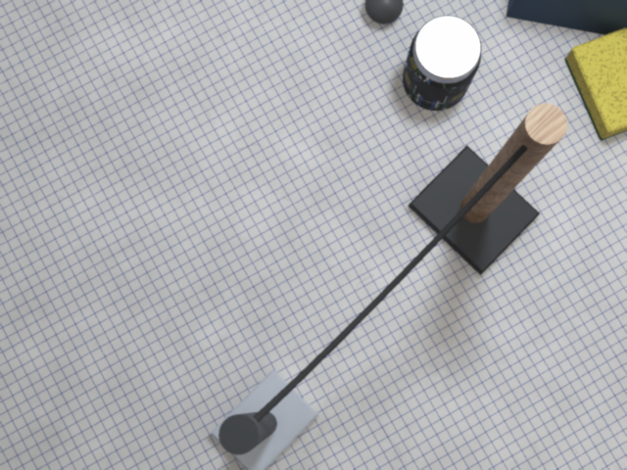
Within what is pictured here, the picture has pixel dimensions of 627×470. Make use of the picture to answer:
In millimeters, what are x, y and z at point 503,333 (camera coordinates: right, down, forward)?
(189, 98, 1033)

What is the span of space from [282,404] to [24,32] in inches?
18.53

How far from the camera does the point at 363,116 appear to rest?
1069 mm

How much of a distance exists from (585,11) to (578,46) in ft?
0.116

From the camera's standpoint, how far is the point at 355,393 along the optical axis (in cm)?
102.3

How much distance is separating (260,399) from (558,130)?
42.8 centimetres

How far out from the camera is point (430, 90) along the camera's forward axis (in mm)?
1004

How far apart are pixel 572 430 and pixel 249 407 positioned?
31.8cm

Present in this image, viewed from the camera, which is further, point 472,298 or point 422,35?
point 472,298

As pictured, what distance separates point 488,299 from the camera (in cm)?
103.8

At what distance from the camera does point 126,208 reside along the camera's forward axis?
1.052 m

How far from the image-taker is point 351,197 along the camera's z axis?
105.5 centimetres

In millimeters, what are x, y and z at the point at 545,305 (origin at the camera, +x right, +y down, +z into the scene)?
(232, 70, 1038)

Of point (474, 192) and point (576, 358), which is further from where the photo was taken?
point (576, 358)

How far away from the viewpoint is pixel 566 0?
40.15 inches

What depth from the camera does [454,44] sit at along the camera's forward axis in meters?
0.975

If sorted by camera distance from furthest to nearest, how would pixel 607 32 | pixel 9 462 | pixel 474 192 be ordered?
pixel 607 32 → pixel 9 462 → pixel 474 192
